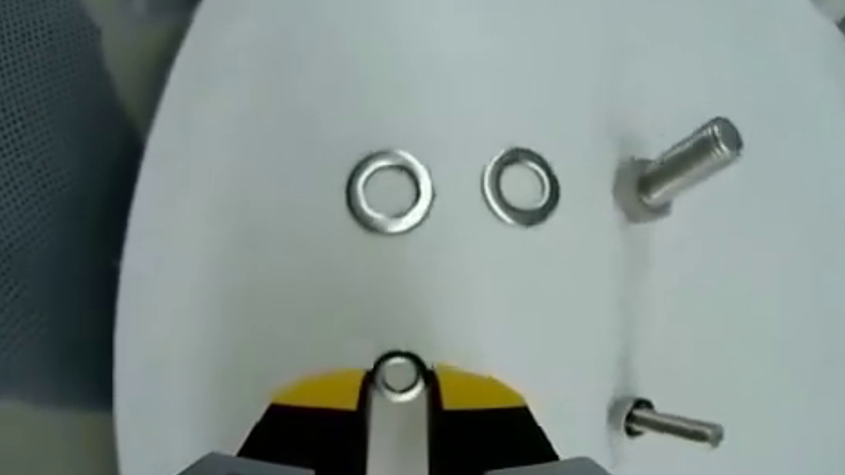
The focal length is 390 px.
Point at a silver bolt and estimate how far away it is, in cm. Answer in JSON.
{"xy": [650, 185], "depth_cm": 14.0}
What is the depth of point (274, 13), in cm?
18.9
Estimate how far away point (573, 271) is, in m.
0.149
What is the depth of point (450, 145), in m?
0.165
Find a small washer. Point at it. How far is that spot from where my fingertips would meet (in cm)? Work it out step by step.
Where the fingertips would meet: pixel (398, 377), depth ~ 12.5 cm
Small washer: pixel (508, 158), depth ~ 16.3 cm
Forward = object depth - fingertip depth = 16.3 - 12.5 = 3.8 cm
Right of the fingertips ~ 5.0 cm
Down from the fingertips ~ -8.1 cm
Total distance = sqrt(forward**2 + right**2 + down**2) = sqrt(3.8**2 + 5.0**2 + (-8.1)**2) = 10.2 cm
